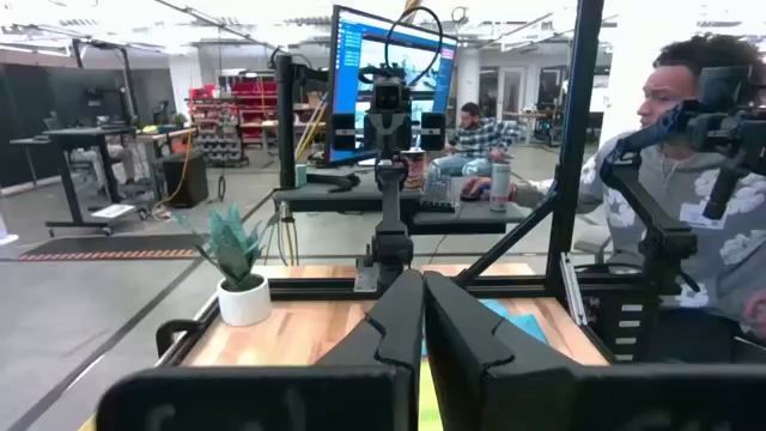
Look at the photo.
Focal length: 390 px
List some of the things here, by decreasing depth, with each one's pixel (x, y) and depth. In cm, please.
computer monitor: [108, 105]; 373.0 cm
black standing desk: [65, 140]; 328.1 cm

